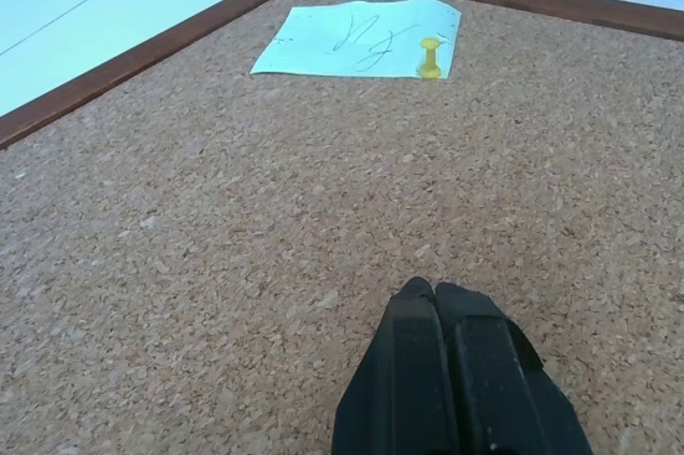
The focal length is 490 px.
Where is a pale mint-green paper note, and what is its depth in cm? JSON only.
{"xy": [363, 39], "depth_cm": 18.9}
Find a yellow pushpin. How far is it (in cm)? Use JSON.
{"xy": [430, 70], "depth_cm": 16.9}
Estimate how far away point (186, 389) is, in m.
0.099
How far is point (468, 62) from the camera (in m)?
0.171
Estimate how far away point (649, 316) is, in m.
0.100
